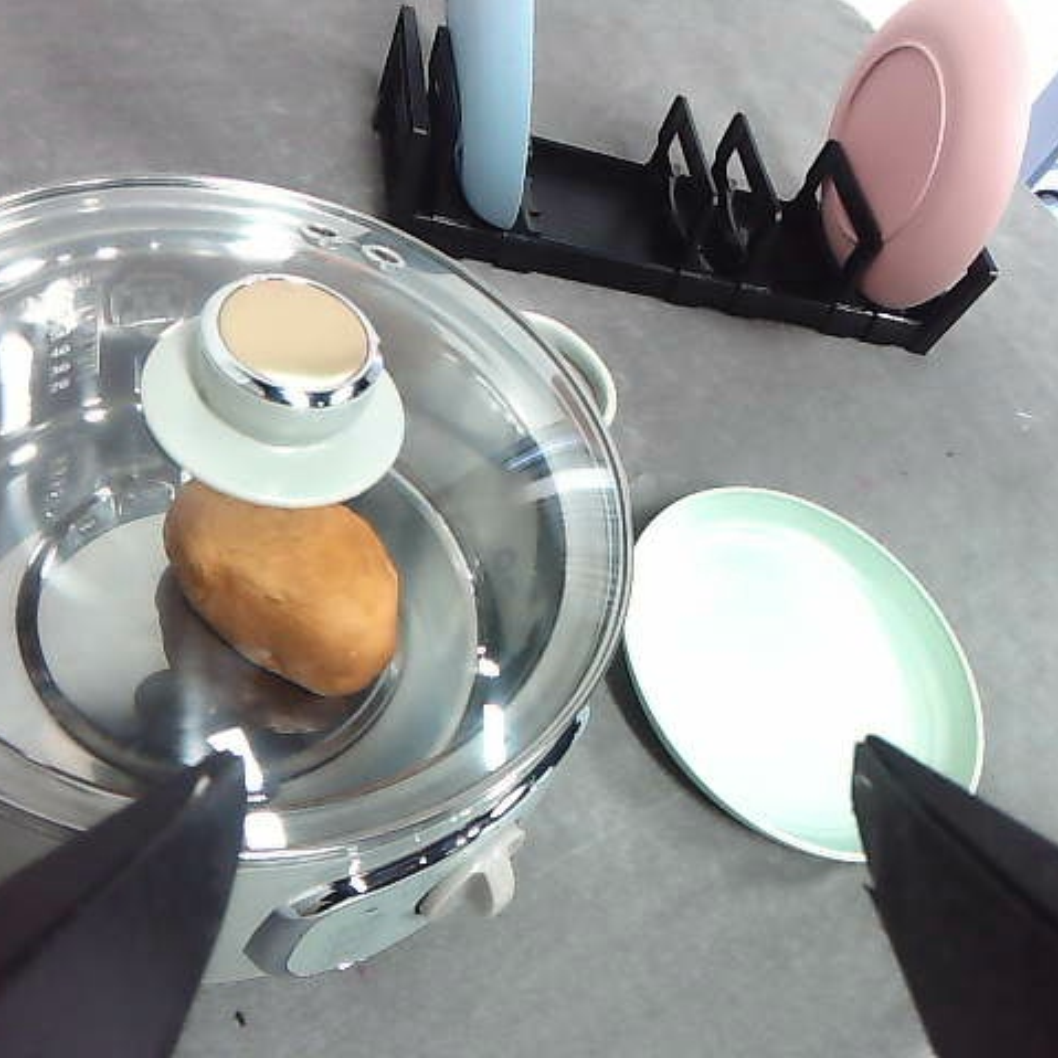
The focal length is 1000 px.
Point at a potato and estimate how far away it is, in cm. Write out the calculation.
Pixel: (294, 584)
Endpoints: (176, 574), (396, 611)
Size in the image = sqrt((396 - 176)^2 + (611 - 574)^2) = 223 px
True size ≈ 7.5 cm
Depth = focal length * true size / size in the image = 1000 * 7.5 / 223 = 33.6 cm
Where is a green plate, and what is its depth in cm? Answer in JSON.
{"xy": [785, 639], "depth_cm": 54.0}
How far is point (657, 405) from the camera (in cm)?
61.0
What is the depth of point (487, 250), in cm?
61.6
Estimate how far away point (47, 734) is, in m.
0.336
